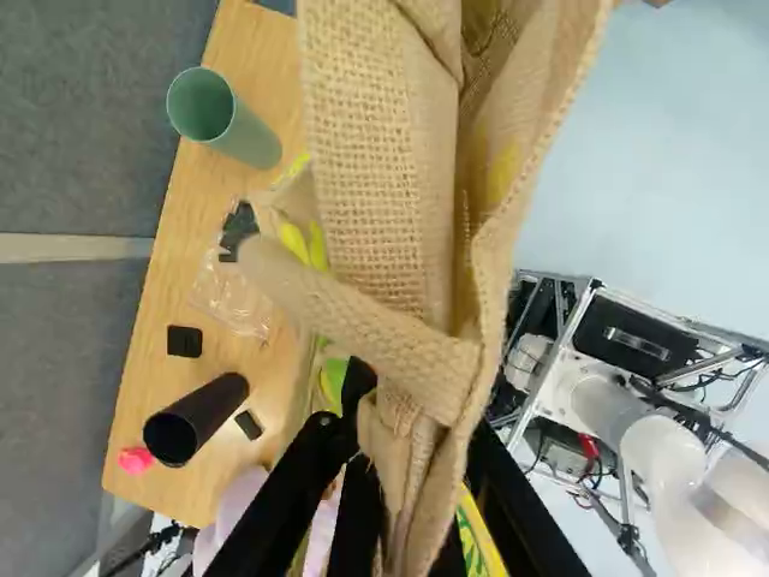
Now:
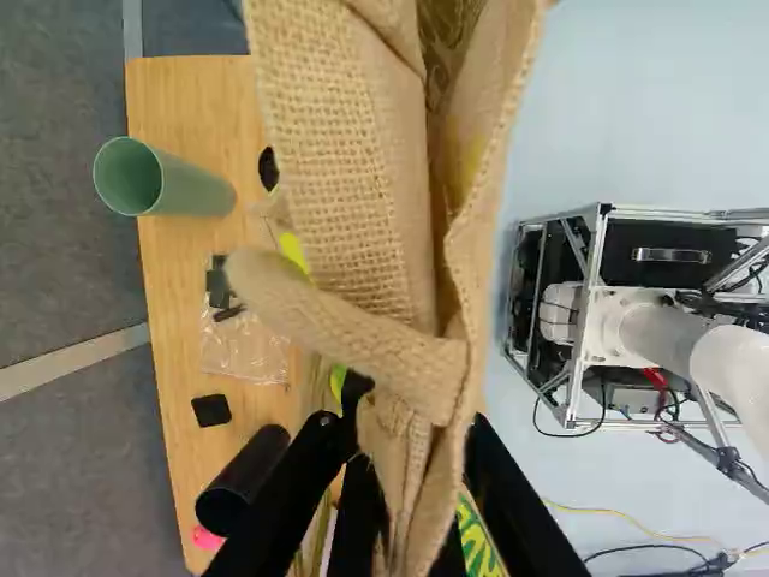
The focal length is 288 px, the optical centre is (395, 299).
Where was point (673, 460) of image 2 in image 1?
[581, 525]
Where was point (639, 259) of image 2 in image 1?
[610, 337]
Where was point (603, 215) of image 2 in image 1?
[592, 289]
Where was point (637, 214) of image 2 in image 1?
[620, 298]
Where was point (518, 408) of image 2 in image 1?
hidden
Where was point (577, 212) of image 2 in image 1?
[570, 278]
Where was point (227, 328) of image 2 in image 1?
[227, 271]
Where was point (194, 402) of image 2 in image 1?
[170, 328]
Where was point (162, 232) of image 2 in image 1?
[199, 163]
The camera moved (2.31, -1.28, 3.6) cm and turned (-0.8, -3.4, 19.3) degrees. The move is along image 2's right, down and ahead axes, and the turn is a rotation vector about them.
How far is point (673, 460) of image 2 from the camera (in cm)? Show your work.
In image 1: (581, 525)
Lens distortion: too large to triangulate
Estimated depth ≈ 130.9 cm
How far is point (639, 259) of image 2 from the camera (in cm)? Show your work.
In image 1: (610, 337)
Lens distortion: small
Corrected for the turn = (610, 337) rotated by (0.8, 3.4, -19.3) degrees = (637, 255)
Parallax in y = 255 − 259 = -4 px, too small to triangulate
Estimated depth ≈ 66.8 cm
